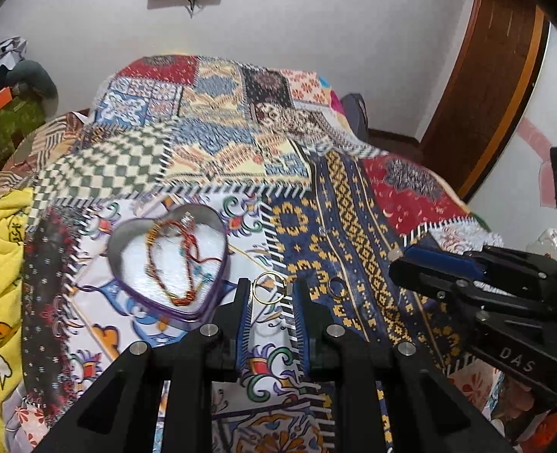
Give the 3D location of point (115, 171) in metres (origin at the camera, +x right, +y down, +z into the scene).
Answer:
(-0.190, -0.064, 0.221)

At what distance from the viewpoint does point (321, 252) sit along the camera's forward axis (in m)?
0.230

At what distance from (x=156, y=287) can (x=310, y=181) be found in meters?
0.202

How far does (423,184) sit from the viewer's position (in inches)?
11.69

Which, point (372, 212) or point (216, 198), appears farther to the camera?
point (372, 212)

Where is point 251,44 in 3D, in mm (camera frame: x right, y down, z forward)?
(-152, -1072, 1069)

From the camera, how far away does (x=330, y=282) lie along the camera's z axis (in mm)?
207

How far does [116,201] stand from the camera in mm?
204

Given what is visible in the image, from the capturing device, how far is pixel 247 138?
29.1 cm

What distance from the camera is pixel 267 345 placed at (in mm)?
157

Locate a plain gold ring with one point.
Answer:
(270,288)

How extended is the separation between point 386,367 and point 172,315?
129mm

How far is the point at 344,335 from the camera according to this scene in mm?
75

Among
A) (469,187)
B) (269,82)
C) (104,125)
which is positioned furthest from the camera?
(469,187)

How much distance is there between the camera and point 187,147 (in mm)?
261

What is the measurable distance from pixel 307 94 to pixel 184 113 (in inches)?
15.08

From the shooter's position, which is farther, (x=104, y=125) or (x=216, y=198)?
(x=104, y=125)

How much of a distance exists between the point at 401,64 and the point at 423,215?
1.764 meters
